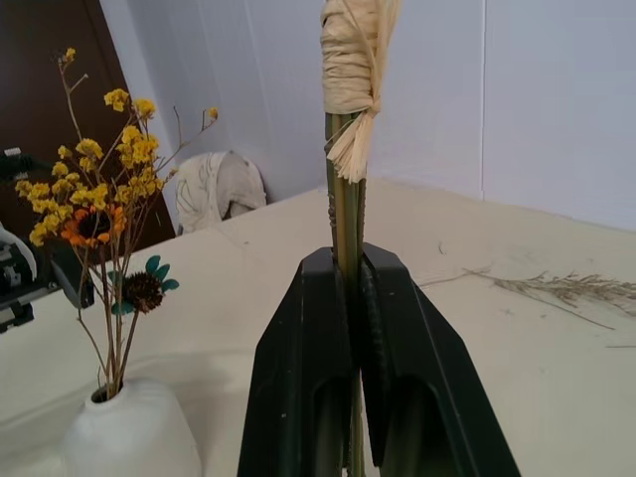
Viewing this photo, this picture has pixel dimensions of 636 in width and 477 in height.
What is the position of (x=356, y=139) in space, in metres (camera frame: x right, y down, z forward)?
(0.008, -0.019, 0.074)

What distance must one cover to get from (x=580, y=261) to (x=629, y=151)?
0.500ft

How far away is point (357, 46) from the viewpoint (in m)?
0.073

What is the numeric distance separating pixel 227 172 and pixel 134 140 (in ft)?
3.649

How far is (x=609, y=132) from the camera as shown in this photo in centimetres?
48.4

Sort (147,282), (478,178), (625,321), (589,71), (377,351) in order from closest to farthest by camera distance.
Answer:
(377,351) → (147,282) → (625,321) → (589,71) → (478,178)

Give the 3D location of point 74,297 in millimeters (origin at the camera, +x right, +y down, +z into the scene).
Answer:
(-158, 39, 257)

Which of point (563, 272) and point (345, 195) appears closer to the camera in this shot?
point (345, 195)

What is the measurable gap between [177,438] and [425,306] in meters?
0.255

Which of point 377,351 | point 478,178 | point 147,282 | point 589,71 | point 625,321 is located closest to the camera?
point 377,351

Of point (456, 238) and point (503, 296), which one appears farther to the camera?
point (456, 238)

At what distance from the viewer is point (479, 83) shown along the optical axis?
0.602 meters

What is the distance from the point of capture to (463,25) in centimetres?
58.1

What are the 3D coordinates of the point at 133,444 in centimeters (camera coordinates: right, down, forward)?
(-11.1, 12.9, 24.1)

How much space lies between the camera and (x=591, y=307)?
1.269 ft

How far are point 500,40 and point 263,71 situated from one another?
66.1cm

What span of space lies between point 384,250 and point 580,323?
383 millimetres

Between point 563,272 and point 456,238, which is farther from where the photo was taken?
point 456,238

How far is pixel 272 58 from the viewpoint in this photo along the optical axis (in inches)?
39.11

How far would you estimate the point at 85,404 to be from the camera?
24.4 cm

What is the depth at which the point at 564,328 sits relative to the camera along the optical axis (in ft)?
1.206

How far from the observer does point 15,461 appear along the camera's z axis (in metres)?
0.325

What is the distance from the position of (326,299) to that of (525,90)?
1.995 ft
